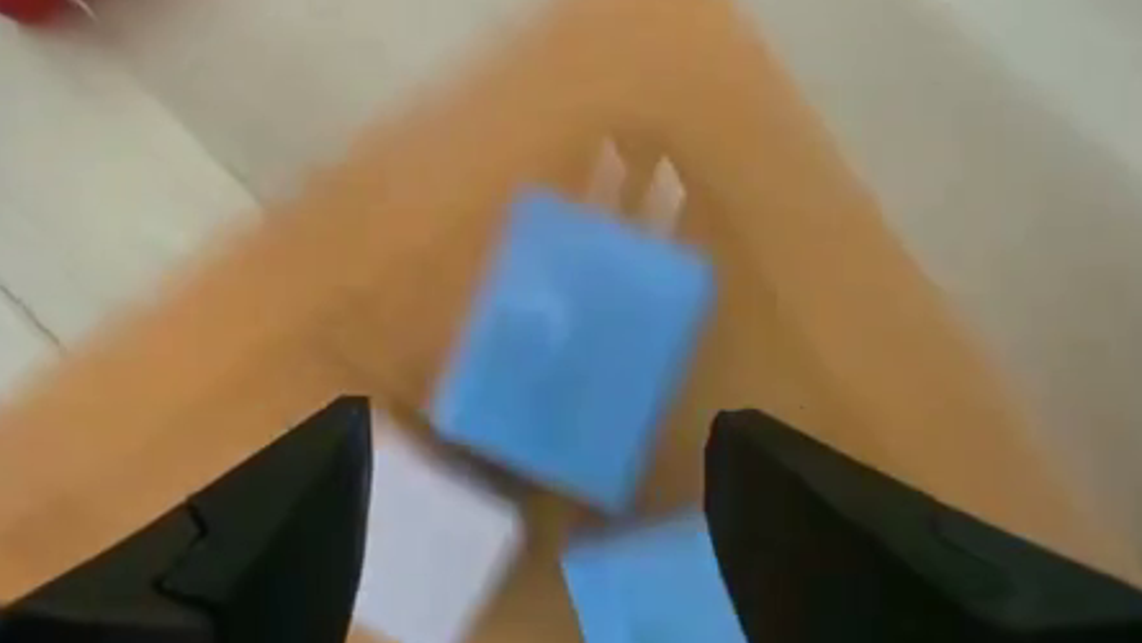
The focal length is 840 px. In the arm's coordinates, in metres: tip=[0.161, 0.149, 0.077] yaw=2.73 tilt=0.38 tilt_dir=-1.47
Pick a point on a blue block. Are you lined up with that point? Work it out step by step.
Blue block: pixel (592, 299)
Going straight down, the gripper lands at: (578, 372)
Offset right in the picture ≈ 0.002 m
Offset up in the picture ≈ 0.015 m
Picture right, in the arm's axes = (cos(yaw), sin(yaw)) = (cos(2.73), sin(2.73)) = (-0.916, 0.400)
Picture up, in the arm's axes = (-sin(yaw), cos(yaw)) = (-0.400, -0.916)
Move = offset right · picture right + offset up · picture up = 0.002 · (-0.916, 0.400) + 0.015 · (-0.400, -0.916) = (-0.008, -0.013) m
Goal = tip + move = (0.161, 0.149) + (-0.008, -0.013) = (0.153, 0.136) m
Length of the move = √((-0.008)² + (-0.013)²) = 0.015 m
Lined up (within 0.02 m)? 0.015 < 0.02, so yes
